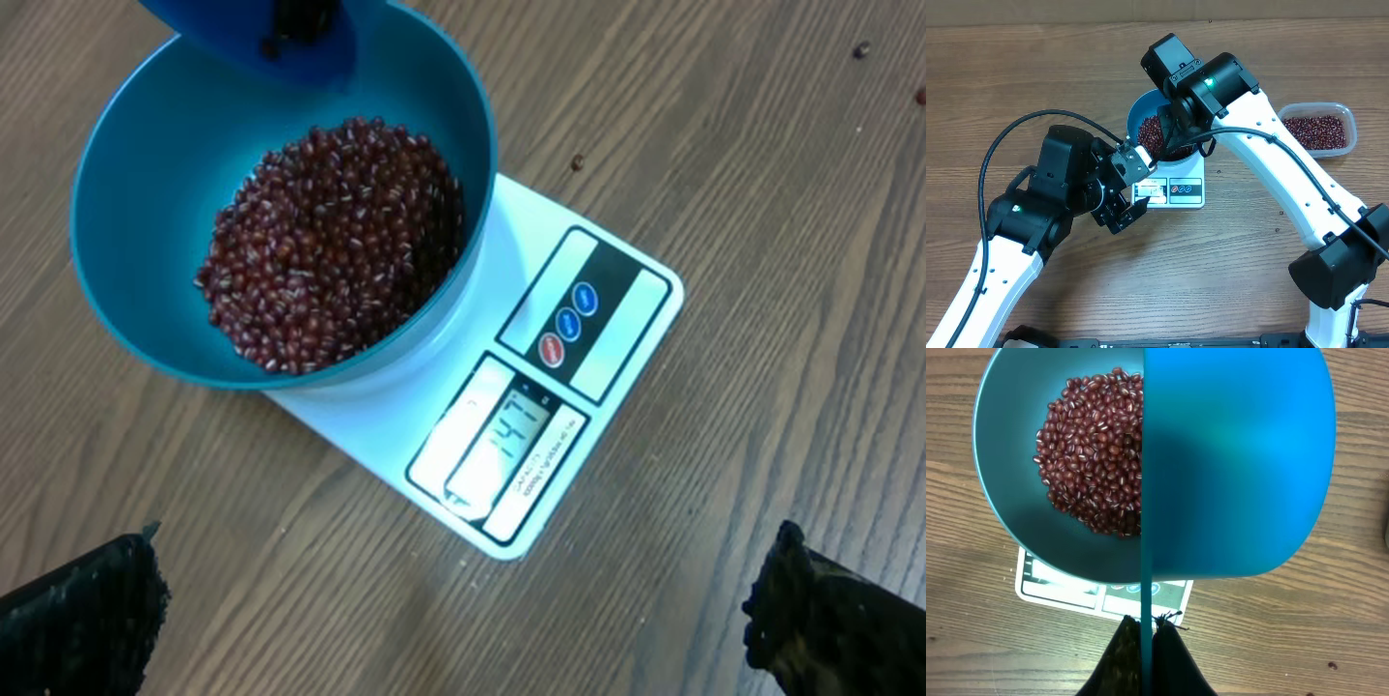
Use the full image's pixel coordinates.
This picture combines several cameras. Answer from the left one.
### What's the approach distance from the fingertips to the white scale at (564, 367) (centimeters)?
approx. 17.8 centimetres

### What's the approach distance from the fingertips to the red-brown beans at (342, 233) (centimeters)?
approx. 19.2 centimetres

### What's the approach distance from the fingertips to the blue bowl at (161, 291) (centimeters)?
approx. 18.0 centimetres

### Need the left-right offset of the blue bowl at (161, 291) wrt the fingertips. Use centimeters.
left by 13.2 centimetres

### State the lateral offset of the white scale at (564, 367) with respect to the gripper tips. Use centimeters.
right by 4.3 centimetres

